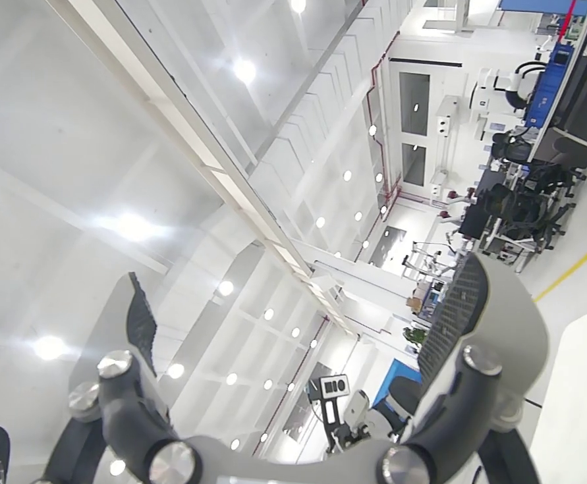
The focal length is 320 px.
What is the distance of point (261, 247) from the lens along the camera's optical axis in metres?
5.135

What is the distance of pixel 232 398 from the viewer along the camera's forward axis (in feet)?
18.819

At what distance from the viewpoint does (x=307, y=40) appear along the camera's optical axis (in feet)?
16.125

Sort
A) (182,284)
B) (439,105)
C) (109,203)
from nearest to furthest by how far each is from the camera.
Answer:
(109,203)
(182,284)
(439,105)

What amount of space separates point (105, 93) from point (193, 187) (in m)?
1.473

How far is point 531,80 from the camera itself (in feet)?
10.966

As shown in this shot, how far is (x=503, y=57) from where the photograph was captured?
5.127 m

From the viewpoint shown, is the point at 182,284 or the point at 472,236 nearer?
the point at 182,284

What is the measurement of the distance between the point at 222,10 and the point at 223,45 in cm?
37.7

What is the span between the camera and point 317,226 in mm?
6038

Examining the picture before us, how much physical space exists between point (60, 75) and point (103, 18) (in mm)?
776

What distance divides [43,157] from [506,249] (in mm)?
6168

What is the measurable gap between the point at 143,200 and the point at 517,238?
5049 mm

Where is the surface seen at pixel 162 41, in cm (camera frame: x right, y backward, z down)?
(-140.7, -333.0, -219.8)

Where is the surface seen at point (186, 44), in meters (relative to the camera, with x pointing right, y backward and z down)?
(-1.207, -3.549, -2.284)

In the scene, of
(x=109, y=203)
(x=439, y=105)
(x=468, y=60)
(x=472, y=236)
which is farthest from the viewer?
(x=439, y=105)

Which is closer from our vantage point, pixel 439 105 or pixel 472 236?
pixel 472 236

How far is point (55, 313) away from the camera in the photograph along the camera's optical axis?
131.70 inches

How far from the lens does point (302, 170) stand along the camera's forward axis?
16.261 ft

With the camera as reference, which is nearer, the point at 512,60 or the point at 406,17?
the point at 512,60

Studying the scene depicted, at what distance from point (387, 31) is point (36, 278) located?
6280 mm

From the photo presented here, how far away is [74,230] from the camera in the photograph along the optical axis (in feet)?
10.821

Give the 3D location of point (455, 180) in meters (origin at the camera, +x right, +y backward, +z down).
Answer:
(3.609, -7.147, -1.384)
